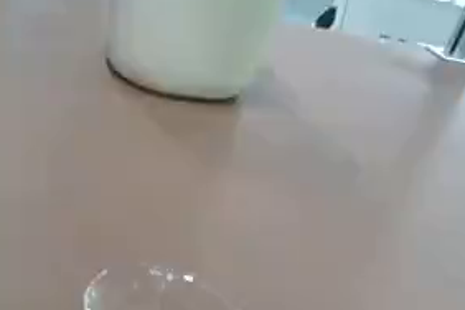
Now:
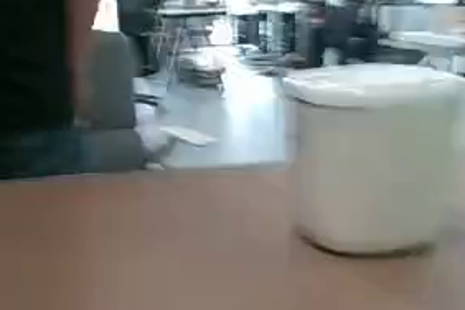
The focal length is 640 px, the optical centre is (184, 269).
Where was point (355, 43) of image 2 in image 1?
out of view
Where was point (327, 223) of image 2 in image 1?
[133, 48]
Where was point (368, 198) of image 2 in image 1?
[178, 30]
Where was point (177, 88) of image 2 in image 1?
out of view
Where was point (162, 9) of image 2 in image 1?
out of view
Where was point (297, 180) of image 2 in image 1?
out of view
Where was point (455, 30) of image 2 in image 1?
out of view
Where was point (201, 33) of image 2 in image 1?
out of view
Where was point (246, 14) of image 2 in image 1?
out of view
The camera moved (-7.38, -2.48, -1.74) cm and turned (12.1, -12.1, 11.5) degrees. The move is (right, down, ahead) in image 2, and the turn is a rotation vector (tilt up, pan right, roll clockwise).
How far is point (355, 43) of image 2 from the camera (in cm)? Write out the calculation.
Match in image 1: out of view, so can't triangulate
Estimated depth ≈ 615.9 cm
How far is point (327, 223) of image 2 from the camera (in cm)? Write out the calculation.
Match in image 1: (133, 48)
Lens distortion: small
Without the rotation = (133, 48) rotated by (-12.1, 12.1, -11.5) degrees = (240, 191)
Shift in x = 240 - 327 = -87 px
Pixels from centre = 240 - 184 = 56 px
Depth = (focal length · move right - pixels from centre · move ahead) / shift = (640 · (-7.38) - 56 · (-1.74)) / (-87) = (-4723.2 - (-97.44)) / (-87) = -4625.76 / (-87) = 53.2 cm
